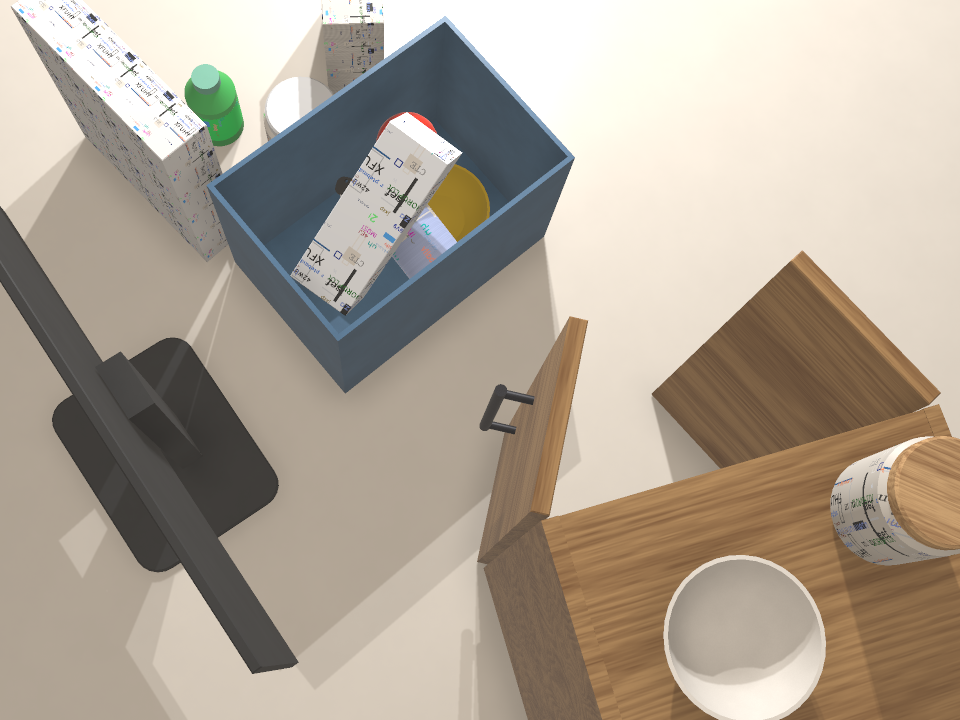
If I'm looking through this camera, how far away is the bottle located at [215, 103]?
123.6 cm
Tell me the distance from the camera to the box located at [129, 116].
102.6 cm
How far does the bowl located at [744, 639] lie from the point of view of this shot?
77.0 cm
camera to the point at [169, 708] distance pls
115.9 cm
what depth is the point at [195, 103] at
123.7 cm
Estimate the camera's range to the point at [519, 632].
106.3 cm
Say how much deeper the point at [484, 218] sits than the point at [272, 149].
19.0 cm
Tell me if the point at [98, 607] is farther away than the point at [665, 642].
yes
